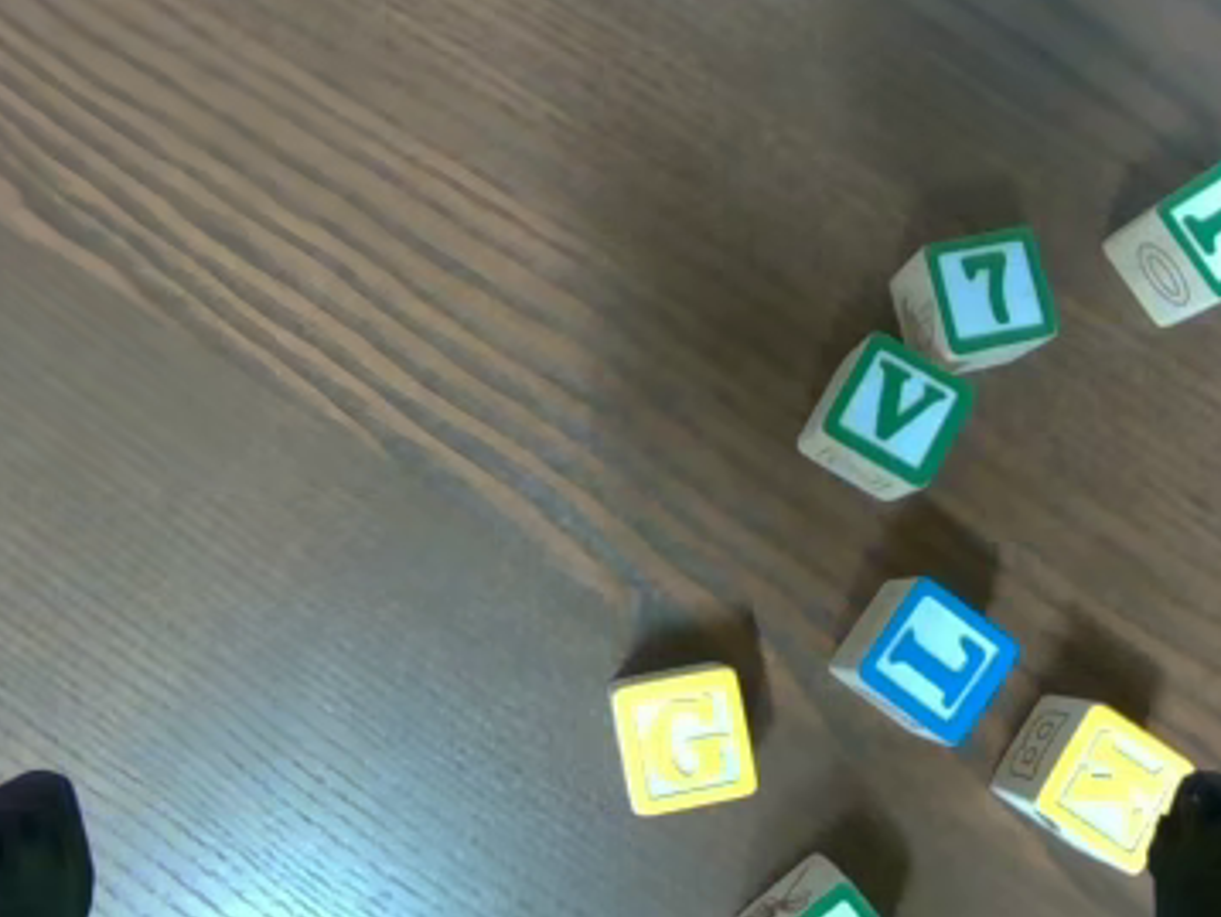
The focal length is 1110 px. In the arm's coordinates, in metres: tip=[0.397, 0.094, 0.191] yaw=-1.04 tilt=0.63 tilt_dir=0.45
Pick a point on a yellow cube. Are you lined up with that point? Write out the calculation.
Yellow cube: at (677, 707)
Spot straight below the gripper: (560, 709)
Gap right in the picture ≈ 0.027 m
Gap up in the picture ≈ 0.002 m
Picture right, in the arm's axes = (cos(yaw), sin(yaw)) = (cos(-1.04), sin(-1.04)) = (0.506, -0.862)
Picture up, in the arm's axes = (-sin(yaw), cos(yaw)) = (0.862, 0.506)
Move = gap right × picture right + gap up × picture up = 0.027 × (0.506, -0.862) + 0.002 × (0.862, 0.506) = (0.015, -0.022) m
Goal = tip + move = (0.397, 0.094) + (0.015, -0.022) = (0.412, 0.072) m
Length of the move = √(0.015² + (-0.022)²) = 0.027 m
Lined up (within 0.02 m)? 0.027 ≥ 0.02, so no
